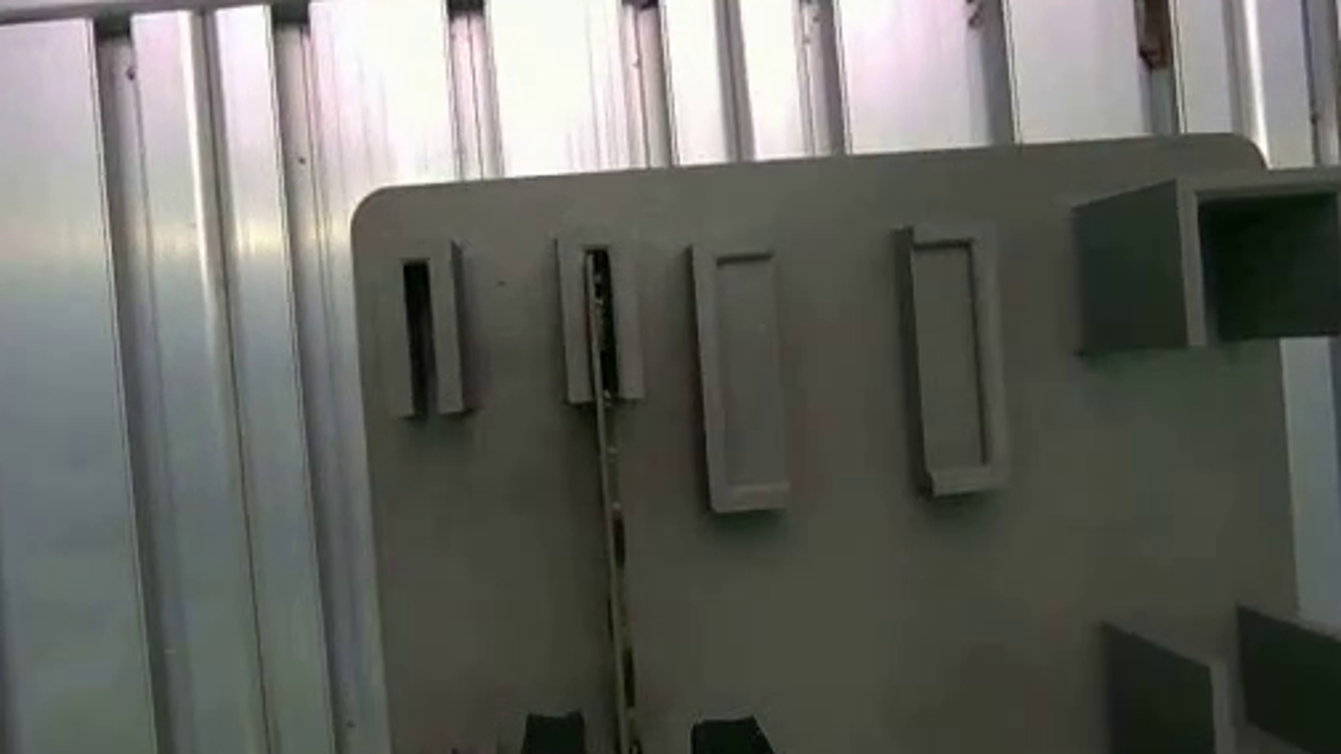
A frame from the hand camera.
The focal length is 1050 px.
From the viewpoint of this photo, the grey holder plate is 23.3 cm away.
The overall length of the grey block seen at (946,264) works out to 5.7 cm.
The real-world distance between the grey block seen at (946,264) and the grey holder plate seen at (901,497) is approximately 5.2 cm.
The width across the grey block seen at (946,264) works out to 2.0 cm.
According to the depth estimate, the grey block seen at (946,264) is 22.5 cm from the camera.
